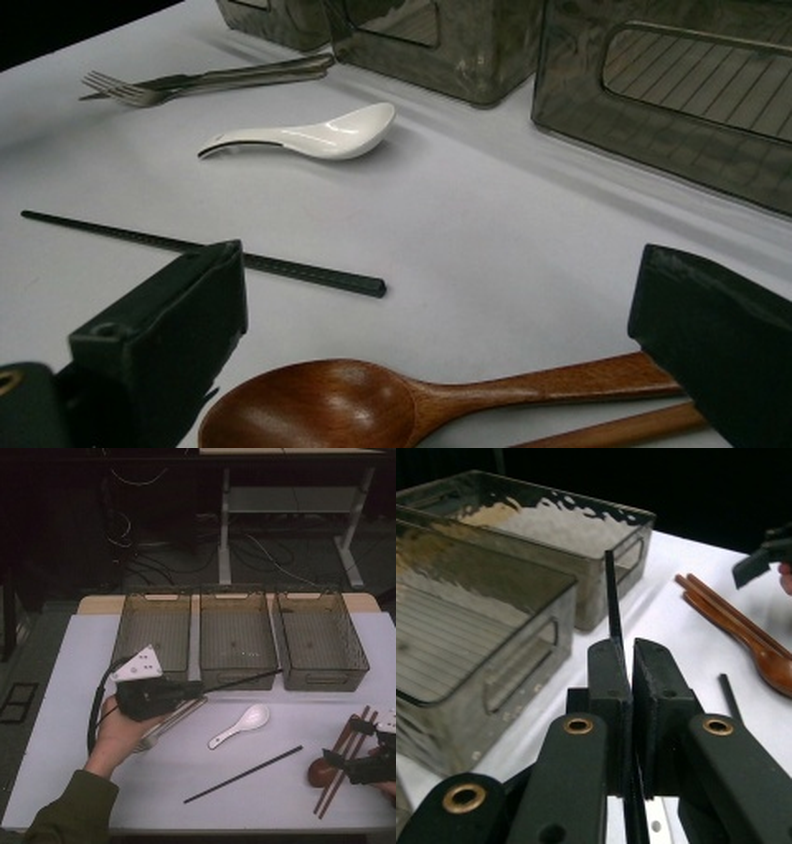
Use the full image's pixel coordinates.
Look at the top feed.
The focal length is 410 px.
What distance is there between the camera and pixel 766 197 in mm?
159

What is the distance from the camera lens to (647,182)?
184mm

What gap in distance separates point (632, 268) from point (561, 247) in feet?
0.088

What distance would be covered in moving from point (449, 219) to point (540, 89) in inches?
3.25

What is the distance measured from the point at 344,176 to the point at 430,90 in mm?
91

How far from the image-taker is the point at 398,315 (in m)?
0.159

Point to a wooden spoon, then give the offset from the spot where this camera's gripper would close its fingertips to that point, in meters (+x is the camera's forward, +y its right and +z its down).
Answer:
[375, 400], offset (0.015, -0.015, 0.049)

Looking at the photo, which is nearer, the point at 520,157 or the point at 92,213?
the point at 520,157

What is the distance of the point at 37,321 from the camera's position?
0.189m

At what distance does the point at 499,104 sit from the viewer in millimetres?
245

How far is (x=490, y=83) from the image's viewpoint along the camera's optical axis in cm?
23.2

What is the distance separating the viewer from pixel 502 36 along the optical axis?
0.718 feet

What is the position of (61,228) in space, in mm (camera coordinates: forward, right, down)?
(235, -195, 3)

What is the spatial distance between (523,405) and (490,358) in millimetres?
18

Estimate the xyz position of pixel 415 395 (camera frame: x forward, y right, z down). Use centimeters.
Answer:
(12.5, 0.6, 5.3)

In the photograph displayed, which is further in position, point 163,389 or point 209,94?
point 209,94

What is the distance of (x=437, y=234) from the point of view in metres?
0.184

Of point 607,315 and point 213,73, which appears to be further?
point 213,73
